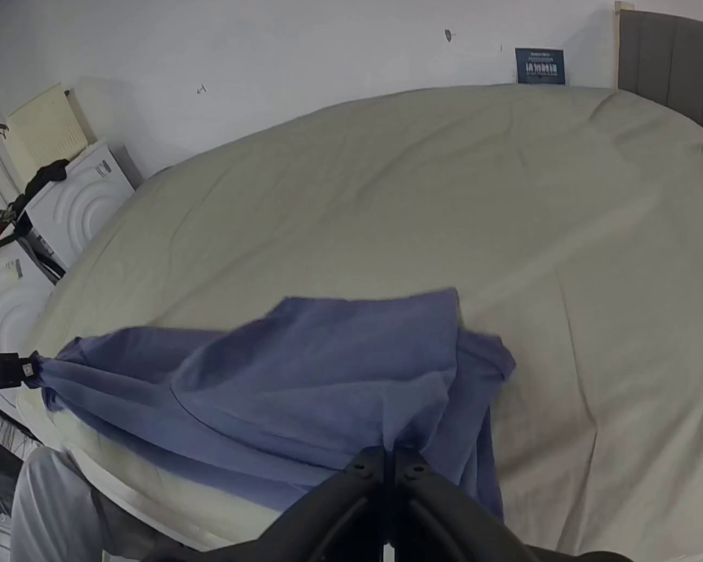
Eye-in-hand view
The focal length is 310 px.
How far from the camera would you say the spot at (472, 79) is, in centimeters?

Roughly 87.9 cm from the viewpoint.

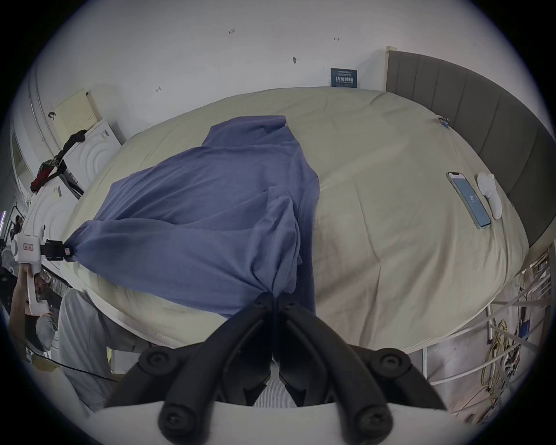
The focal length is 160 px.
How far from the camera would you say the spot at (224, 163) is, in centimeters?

Roughly 29.3 cm from the viewpoint.

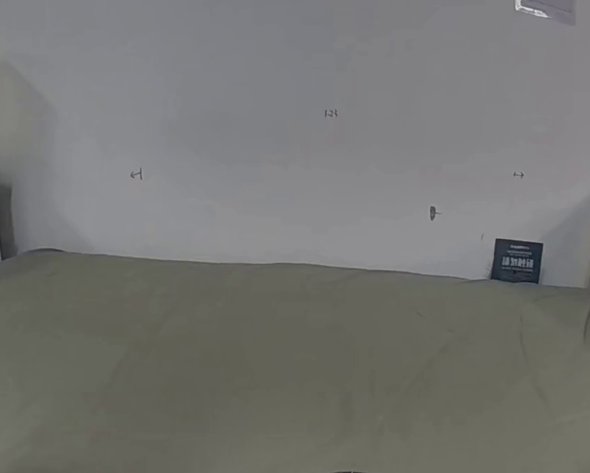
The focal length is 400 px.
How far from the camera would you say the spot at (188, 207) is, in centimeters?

Roughly 130.1 cm from the viewpoint.

